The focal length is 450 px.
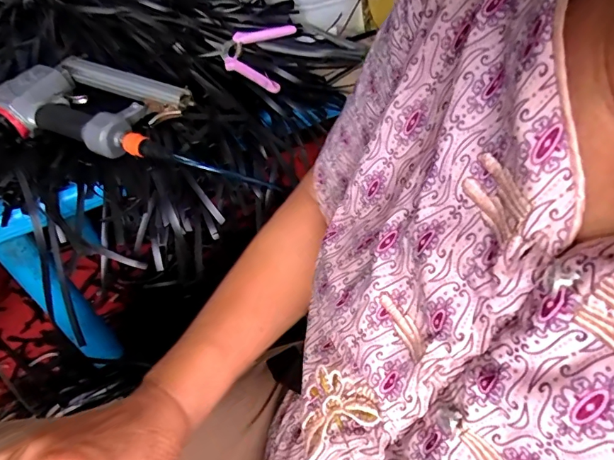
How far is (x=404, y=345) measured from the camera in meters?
0.206

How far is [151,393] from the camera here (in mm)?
297

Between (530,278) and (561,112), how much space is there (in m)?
0.055

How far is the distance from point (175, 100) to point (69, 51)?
212 mm

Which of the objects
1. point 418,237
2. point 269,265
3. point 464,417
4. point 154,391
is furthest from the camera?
point 269,265

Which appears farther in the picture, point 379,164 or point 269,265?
point 269,265

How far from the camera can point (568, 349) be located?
140 mm

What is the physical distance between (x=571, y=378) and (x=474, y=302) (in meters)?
0.044

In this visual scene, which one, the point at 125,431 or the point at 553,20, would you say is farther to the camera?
the point at 125,431

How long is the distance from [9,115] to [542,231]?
66.5 centimetres

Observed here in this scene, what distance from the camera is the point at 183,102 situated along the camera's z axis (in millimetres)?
614

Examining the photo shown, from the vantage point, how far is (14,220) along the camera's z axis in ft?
1.848

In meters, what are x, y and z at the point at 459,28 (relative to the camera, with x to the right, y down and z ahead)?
(0.071, -0.093, 0.206)

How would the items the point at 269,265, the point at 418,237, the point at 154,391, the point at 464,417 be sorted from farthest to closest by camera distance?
the point at 269,265 → the point at 154,391 → the point at 418,237 → the point at 464,417

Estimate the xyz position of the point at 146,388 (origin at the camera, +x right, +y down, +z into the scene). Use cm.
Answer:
(-10.7, 10.6, 30.2)

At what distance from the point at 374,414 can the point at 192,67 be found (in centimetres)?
57.2

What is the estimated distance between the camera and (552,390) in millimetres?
141

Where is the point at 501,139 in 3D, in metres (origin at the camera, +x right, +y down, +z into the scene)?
(0.074, -0.035, 0.170)

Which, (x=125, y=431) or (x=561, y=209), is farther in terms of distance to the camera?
(x=125, y=431)

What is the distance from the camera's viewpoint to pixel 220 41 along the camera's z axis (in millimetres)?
709

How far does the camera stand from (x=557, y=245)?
146mm

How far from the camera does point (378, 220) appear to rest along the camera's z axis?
0.253 metres

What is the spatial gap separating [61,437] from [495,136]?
10.69 inches
